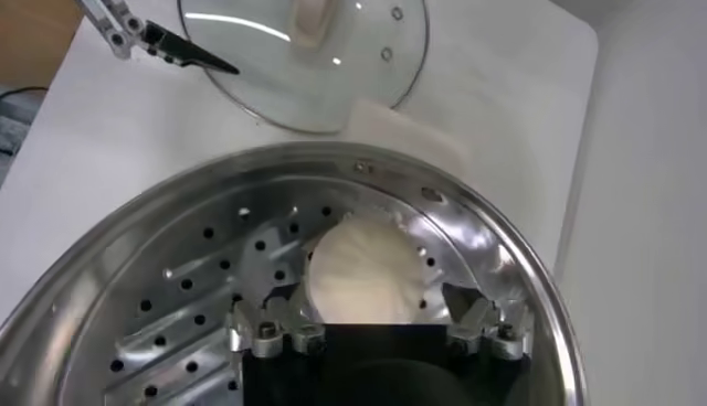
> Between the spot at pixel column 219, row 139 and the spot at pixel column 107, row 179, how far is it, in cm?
11.0
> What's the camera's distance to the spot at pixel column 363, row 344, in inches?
5.9
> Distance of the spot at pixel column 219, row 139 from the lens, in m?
0.381
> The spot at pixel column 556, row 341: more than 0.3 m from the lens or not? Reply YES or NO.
NO
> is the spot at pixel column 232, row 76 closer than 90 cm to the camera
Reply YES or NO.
YES
